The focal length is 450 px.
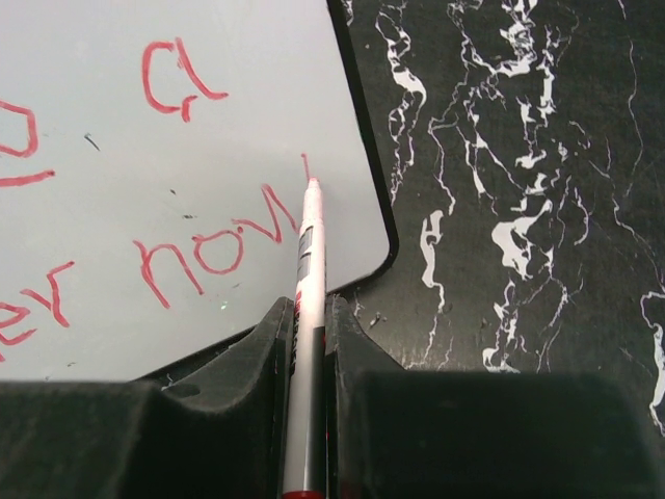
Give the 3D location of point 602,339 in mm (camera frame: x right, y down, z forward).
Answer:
(162, 54, 268)

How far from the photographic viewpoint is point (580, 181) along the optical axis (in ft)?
0.990

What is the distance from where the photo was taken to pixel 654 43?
0.336 metres

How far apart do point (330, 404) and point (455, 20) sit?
0.337 metres

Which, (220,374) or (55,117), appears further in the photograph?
(55,117)

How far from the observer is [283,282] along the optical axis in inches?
9.28

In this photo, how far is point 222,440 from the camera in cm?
5.0

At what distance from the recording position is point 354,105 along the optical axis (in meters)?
0.193

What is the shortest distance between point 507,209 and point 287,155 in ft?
0.552

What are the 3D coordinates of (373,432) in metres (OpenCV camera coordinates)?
(0.003, 0.014, 0.035)

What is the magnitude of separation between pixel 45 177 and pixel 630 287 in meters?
0.318

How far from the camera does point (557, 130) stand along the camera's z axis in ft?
1.032

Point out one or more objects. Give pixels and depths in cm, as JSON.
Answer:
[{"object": "red marker", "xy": [310, 239], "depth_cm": 16.2}]

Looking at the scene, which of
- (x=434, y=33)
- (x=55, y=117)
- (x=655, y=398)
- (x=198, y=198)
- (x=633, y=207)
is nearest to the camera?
(x=55, y=117)

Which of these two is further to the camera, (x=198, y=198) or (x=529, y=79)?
(x=529, y=79)

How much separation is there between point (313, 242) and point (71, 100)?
101mm

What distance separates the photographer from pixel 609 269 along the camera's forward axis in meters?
0.282

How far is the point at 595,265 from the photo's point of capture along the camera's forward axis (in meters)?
0.283
